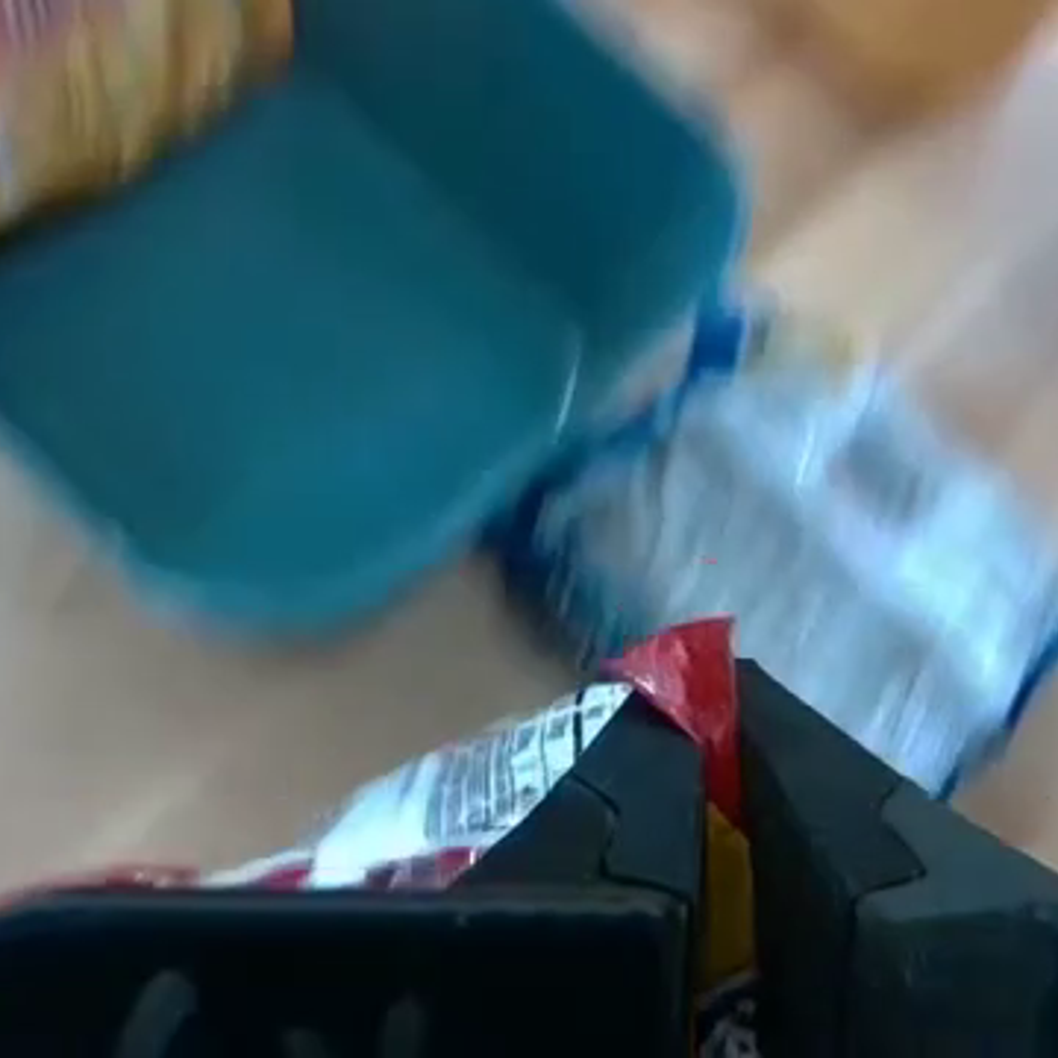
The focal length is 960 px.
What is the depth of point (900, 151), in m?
0.32
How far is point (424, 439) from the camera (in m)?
0.24
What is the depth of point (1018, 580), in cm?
24.0
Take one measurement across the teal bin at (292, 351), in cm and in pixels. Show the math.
True size ≈ 15.6 cm
Opposite edges: (67, 502), (648, 86)
Size in pixels = √((648 − 67)² + (502 − 86)²) = 715 px
